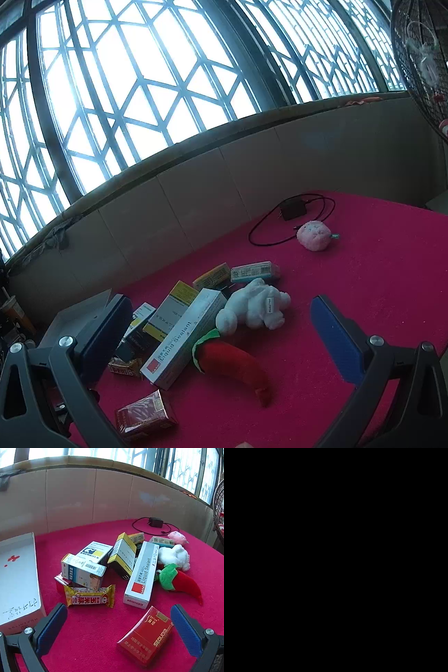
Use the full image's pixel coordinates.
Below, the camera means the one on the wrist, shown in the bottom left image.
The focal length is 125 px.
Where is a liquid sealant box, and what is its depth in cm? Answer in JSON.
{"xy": [140, 574], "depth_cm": 23.4}
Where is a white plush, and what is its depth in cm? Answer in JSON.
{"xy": [173, 556], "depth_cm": 27.4}
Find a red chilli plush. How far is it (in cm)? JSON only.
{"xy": [182, 583], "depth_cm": 23.3}
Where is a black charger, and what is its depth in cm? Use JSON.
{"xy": [155, 521], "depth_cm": 56.4}
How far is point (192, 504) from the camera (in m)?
0.970
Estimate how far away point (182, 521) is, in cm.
101.8
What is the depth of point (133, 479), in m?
0.485
